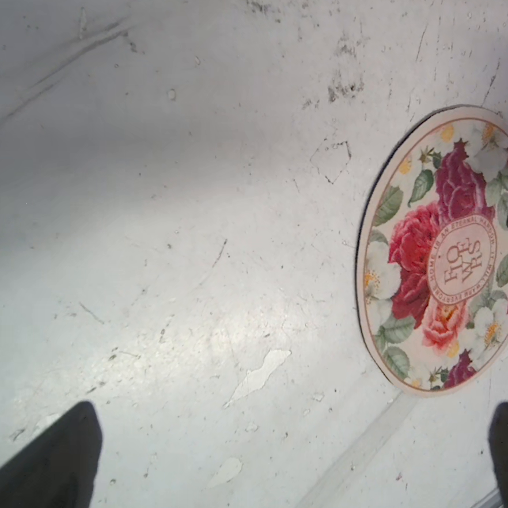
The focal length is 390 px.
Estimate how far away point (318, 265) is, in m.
0.203
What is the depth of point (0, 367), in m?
0.140
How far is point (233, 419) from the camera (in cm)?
18.8
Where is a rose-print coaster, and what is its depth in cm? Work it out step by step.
Pixel: (442, 261)
Edges: (445, 109), (445, 391)
Apparent size = 391 - 109 = 282 px
True size ≈ 17.8 cm
Depth = focal length × true size / apparent size = 390 × 17.8 / 282 = 24.6 cm
